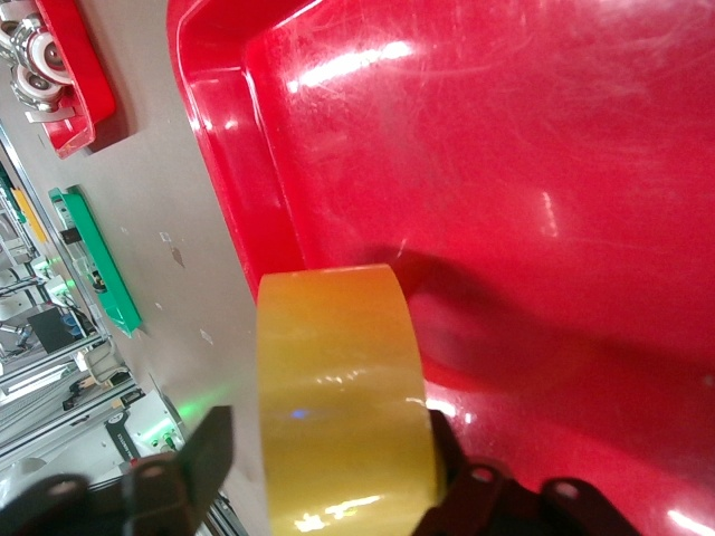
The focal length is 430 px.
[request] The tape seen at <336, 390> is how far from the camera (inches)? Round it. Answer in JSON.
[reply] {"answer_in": 5}
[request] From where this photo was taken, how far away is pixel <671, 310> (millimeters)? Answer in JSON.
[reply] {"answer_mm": 116}
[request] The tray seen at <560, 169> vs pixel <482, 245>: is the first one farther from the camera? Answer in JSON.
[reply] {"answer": false}
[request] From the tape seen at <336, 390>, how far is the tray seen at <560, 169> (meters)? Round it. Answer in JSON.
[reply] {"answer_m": 0.09}
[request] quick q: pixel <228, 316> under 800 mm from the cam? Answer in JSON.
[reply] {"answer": true}
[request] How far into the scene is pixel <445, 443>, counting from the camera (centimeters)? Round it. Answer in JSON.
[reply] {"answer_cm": 13}
